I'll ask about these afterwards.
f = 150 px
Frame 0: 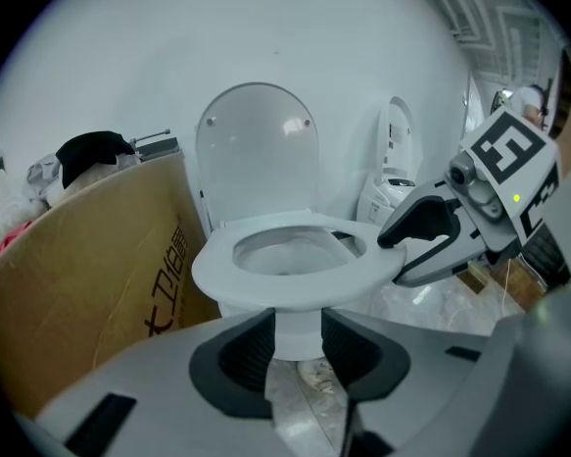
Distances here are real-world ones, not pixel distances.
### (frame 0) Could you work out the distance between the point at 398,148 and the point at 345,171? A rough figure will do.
371 mm.

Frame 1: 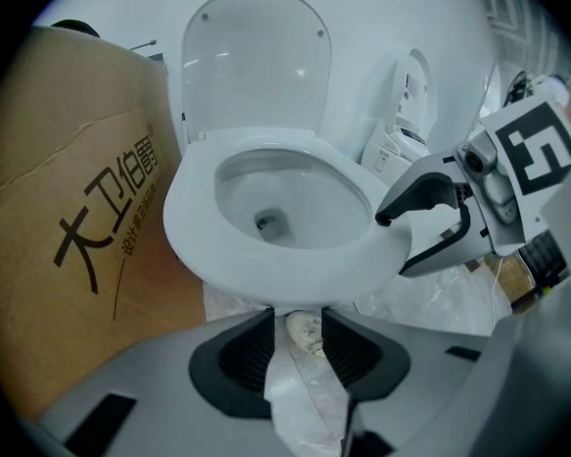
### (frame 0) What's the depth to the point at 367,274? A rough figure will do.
115 mm.

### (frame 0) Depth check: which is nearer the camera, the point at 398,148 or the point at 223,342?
The point at 223,342.

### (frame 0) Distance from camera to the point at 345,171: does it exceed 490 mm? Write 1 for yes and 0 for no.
1

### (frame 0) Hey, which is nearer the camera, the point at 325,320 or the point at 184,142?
The point at 325,320.

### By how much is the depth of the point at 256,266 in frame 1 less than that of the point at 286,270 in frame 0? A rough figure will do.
416 mm.

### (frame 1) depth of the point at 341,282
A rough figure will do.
114 mm.

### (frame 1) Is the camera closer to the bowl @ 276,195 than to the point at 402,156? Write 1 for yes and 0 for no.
1

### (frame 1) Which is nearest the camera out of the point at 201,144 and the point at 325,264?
The point at 325,264.

